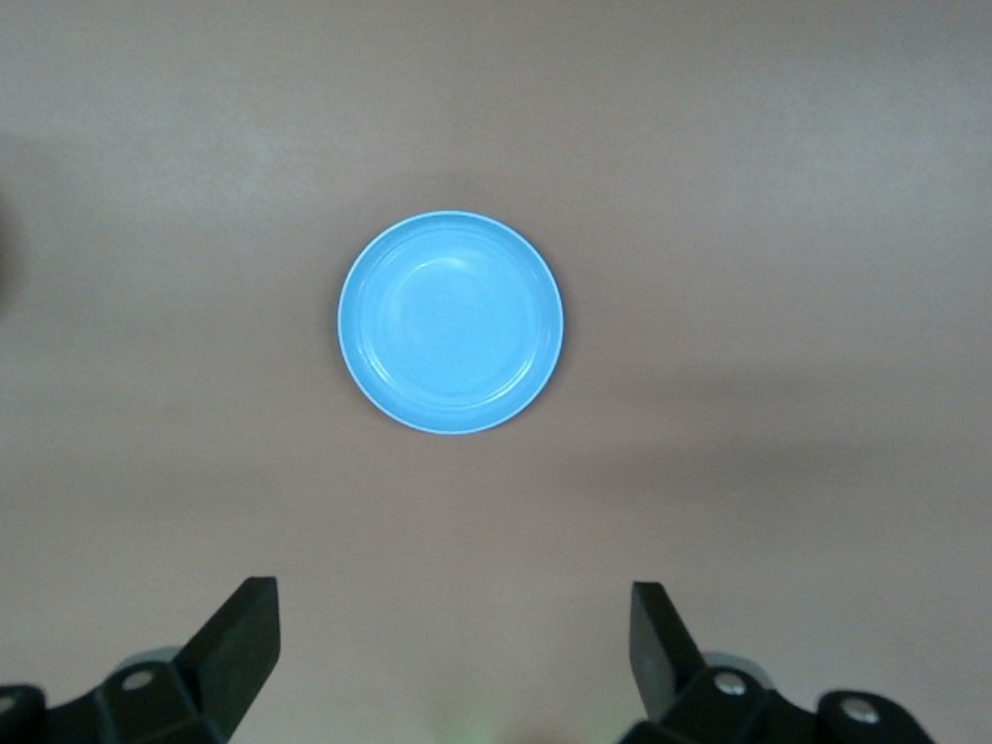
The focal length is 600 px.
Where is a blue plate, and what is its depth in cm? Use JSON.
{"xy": [450, 310], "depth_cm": 54.6}
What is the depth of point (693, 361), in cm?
56.1
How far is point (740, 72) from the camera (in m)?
0.515
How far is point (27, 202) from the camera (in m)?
0.527
